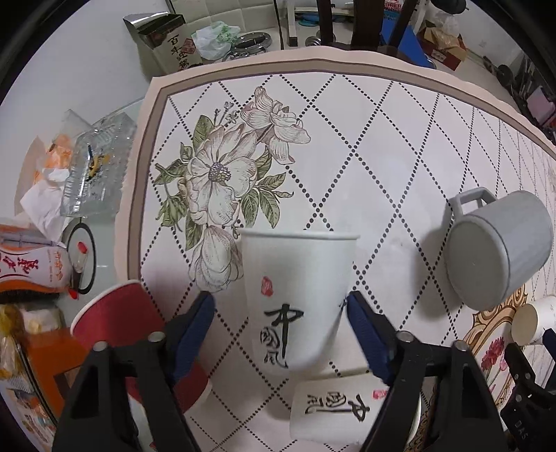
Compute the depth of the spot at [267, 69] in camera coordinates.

about 0.187m

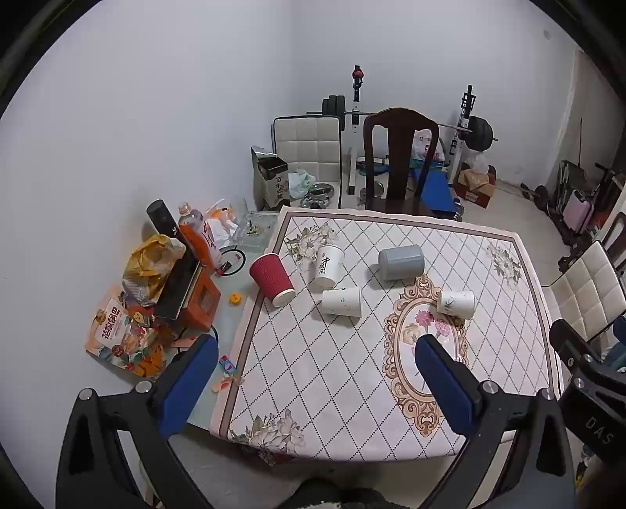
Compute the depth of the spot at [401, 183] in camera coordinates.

about 1.251m

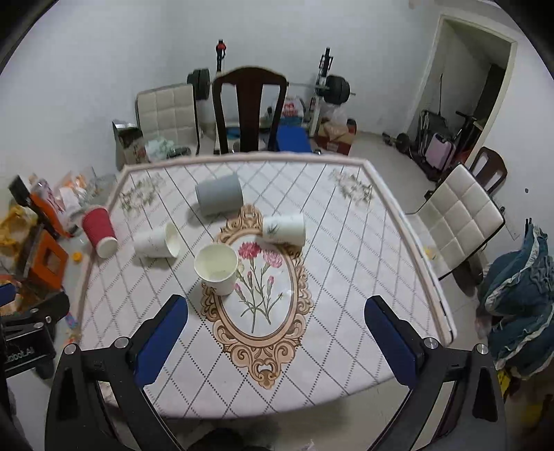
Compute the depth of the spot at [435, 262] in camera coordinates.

about 0.847m

